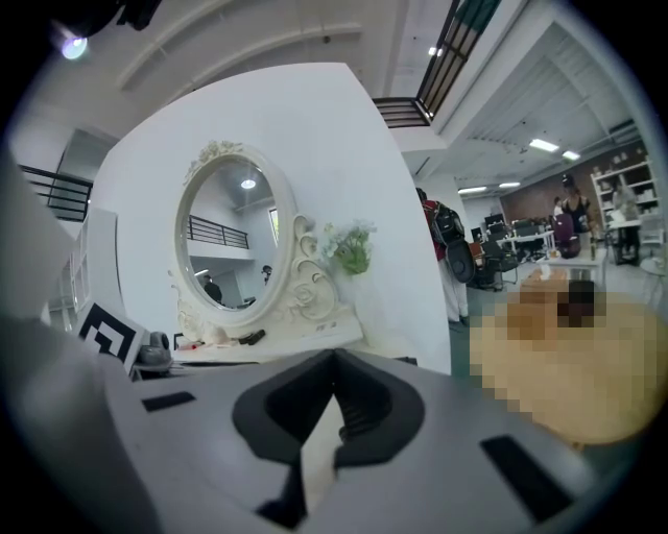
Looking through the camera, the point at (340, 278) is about 0.448 m away.
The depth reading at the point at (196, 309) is 0.458 m.
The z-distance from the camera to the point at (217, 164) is 0.463 m.
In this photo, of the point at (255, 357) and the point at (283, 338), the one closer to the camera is the point at (255, 357).
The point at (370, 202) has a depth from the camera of 0.470 m.
